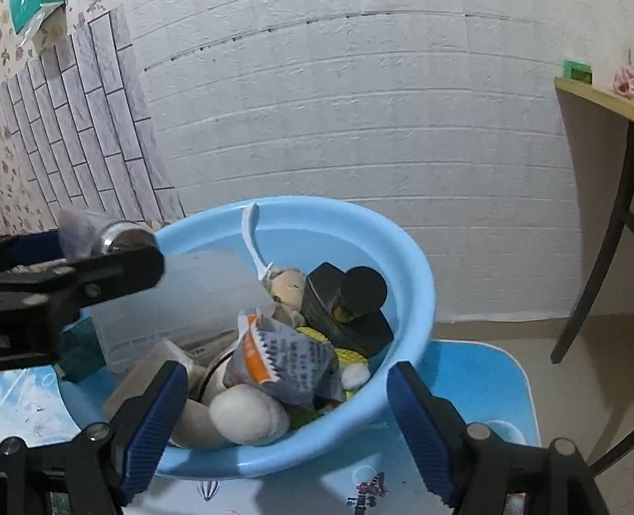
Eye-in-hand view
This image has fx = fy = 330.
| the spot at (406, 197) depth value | 0.687 m |
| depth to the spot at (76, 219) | 0.136 m |
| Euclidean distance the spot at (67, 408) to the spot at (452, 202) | 0.728 m |
